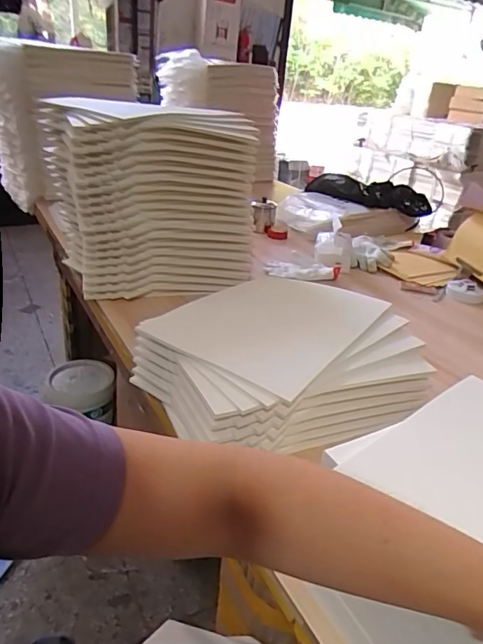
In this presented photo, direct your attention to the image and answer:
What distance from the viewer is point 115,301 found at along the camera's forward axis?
1087 mm

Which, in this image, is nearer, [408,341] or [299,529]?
[299,529]

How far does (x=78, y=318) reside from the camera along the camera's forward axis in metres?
2.010

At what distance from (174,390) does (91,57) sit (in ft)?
6.161

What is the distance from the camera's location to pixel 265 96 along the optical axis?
229.6 cm

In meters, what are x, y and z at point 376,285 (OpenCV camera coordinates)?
(0.386, -0.105, 1.340)

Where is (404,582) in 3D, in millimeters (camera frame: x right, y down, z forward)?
(103, 165, 298)

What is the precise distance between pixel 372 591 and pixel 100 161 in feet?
2.790

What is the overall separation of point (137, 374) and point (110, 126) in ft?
1.571

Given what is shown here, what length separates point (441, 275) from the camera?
1372mm

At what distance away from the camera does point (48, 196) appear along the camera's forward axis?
181.8 centimetres

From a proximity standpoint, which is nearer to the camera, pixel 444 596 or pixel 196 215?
pixel 444 596

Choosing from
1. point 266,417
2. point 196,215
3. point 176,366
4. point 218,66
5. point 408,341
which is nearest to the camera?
point 266,417

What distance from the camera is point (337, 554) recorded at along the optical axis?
0.310m

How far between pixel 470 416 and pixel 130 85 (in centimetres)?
228.1

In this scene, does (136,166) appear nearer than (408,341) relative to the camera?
No

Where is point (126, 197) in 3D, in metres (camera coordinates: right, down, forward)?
(-0.236, -0.255, 0.965)

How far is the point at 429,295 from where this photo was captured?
130.4cm

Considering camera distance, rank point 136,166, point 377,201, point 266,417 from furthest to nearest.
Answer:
1. point 377,201
2. point 136,166
3. point 266,417

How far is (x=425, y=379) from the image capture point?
743 millimetres

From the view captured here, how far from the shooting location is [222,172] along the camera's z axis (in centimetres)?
103.2

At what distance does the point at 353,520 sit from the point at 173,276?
0.858 metres

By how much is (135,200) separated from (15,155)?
3.449 ft
